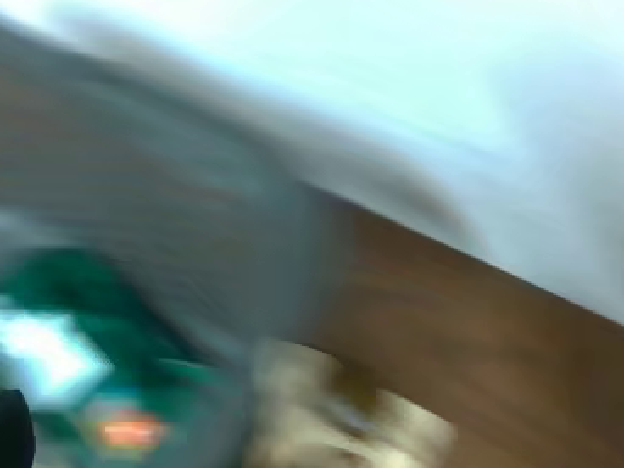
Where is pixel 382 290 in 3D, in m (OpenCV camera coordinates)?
(0.069, 0.055, 0.528)

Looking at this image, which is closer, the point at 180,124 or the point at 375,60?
the point at 180,124

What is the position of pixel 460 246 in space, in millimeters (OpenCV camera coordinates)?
(150, 13, 545)

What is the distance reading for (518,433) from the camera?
0.455 m

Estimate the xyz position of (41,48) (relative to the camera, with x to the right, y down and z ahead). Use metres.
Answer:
(-0.150, -0.104, 0.315)

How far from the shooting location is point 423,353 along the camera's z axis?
1.620ft

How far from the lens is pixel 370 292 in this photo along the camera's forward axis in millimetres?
527

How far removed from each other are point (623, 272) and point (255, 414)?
0.327 metres

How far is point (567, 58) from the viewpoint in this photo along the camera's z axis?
341 millimetres

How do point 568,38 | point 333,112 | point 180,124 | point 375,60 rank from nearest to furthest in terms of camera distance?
point 180,124 < point 568,38 < point 375,60 < point 333,112

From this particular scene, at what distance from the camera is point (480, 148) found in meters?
0.434

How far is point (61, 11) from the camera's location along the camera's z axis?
0.588 metres

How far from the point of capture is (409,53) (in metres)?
0.400

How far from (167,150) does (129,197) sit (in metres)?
0.081

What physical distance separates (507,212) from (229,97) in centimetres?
29.0

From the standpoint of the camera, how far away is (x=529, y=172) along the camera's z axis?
1.397 feet

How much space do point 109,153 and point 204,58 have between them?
0.748 feet

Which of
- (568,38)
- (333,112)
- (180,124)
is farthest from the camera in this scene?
(333,112)

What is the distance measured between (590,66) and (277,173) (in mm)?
221

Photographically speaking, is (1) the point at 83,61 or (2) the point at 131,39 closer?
(1) the point at 83,61

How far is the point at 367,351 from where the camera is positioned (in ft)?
1.628

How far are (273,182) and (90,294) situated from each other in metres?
0.247

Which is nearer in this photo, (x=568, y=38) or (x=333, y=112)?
(x=568, y=38)
